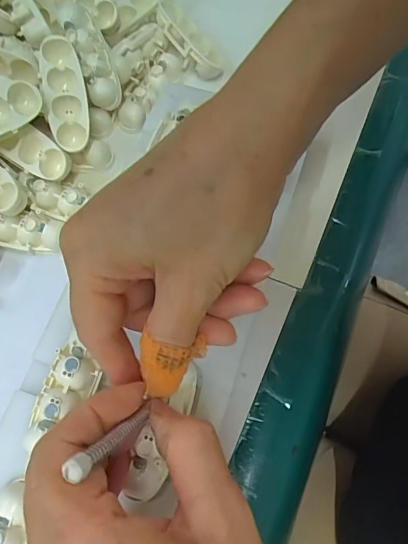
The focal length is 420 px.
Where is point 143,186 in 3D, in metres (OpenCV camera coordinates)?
(-0.020, -0.028, 0.137)

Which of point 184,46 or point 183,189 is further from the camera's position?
point 184,46

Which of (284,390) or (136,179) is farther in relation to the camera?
(284,390)

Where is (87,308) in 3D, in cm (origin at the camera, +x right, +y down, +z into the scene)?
(-4.3, 1.4, 15.8)

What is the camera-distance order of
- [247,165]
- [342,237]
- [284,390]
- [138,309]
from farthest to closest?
[342,237], [284,390], [138,309], [247,165]

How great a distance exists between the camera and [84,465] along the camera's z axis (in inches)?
4.98

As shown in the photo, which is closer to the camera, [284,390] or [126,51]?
[284,390]

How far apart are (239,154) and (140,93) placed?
0.573 ft

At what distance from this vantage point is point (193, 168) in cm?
13.0

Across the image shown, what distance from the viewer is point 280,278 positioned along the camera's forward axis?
24.3cm

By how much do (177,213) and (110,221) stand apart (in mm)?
24

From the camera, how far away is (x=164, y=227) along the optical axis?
0.442 ft

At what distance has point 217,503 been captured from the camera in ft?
0.448

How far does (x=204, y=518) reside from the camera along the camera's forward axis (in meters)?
0.132

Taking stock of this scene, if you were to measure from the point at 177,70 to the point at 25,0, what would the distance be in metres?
0.098

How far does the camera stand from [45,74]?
24.2 cm

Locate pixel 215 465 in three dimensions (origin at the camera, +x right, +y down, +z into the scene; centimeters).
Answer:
(0.4, 6.6, 14.5)

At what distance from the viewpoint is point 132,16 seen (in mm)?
297

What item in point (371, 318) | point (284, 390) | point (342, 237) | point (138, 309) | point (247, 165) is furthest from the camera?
point (371, 318)

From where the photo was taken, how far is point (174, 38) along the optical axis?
28.5 cm

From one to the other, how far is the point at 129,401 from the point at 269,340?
9.9 centimetres

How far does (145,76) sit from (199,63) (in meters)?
0.037

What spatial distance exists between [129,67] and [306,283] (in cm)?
17.6
